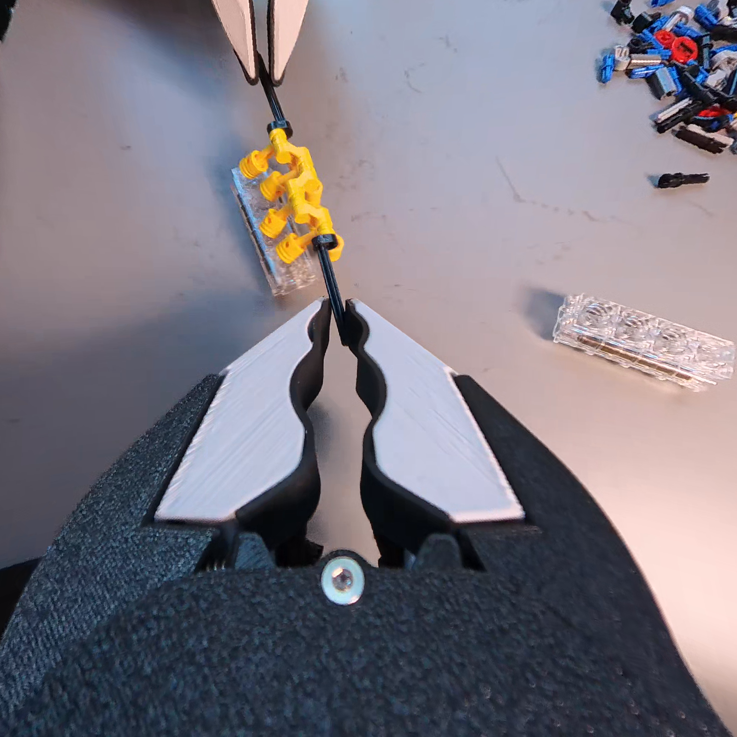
Along the camera's viewing axis, point (537, 87) is 213 millimetres out.
Point (474, 84) has a depth from the camera of 212 millimetres.
The depth of point (19, 481) is 160 millimetres.
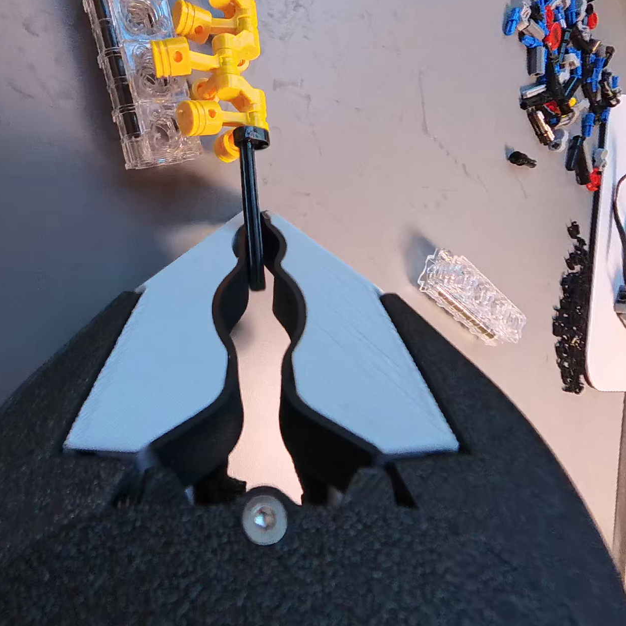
Along the camera's viewing axis, point (232, 33) is 111 millimetres out.
Point (314, 228) has a depth from the camera of 169 millimetres.
The depth of point (594, 73) is 291 millimetres.
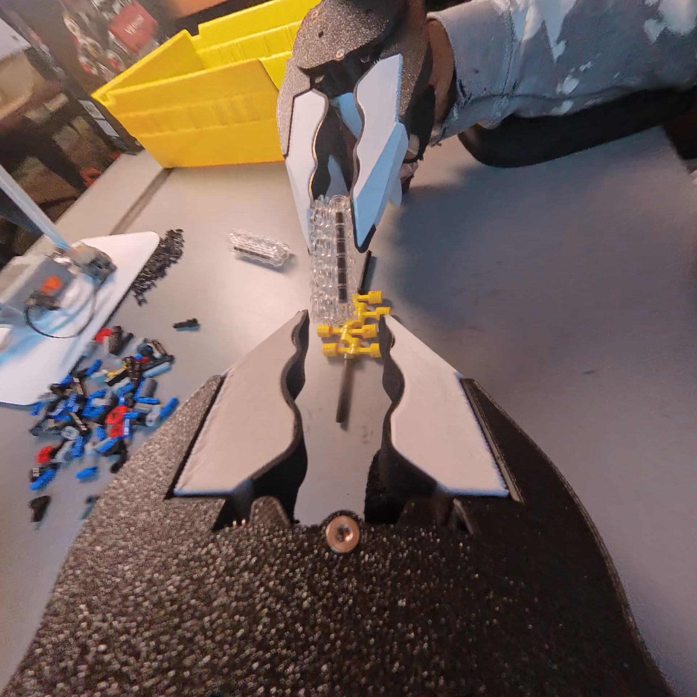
Along the camera's viewing axis, point (302, 208) is 170 millimetres out.
Point (226, 196) has a depth from the camera of 376 millimetres.
The depth of point (221, 174) is 409 millimetres.
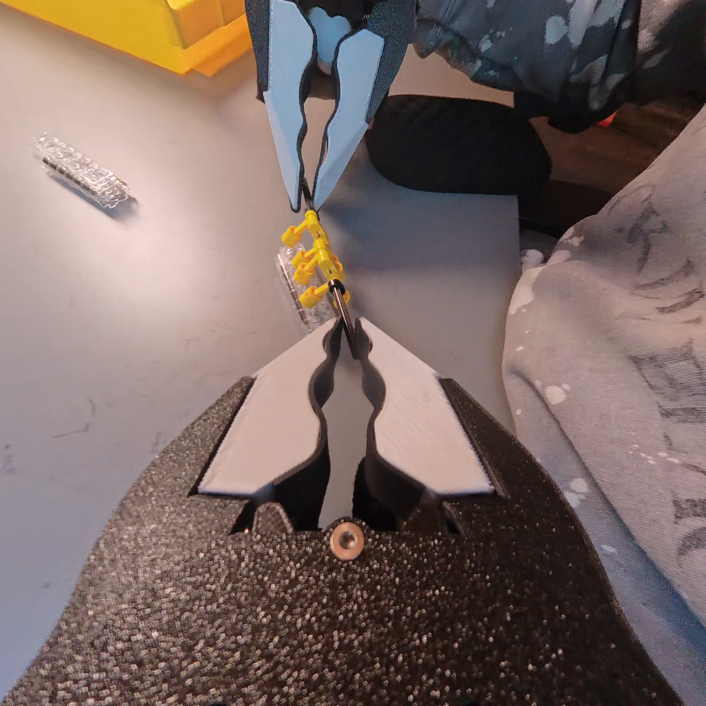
Along the camera's viewing axis, point (96, 196) is 211 millimetres out.
Point (37, 368) has a depth from the camera of 168 millimetres.
The depth of point (301, 289) is 202 millimetres.
